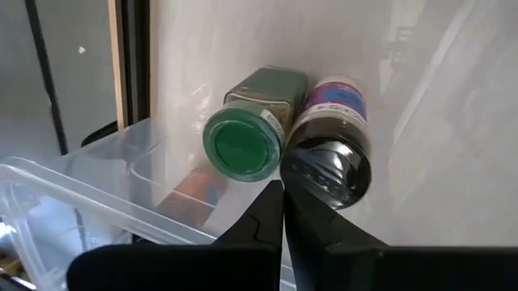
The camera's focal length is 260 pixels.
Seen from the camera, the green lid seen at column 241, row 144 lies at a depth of 13.7 cm.
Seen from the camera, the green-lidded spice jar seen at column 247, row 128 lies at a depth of 13.2 cm.
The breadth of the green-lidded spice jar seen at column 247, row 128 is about 3.6 cm.
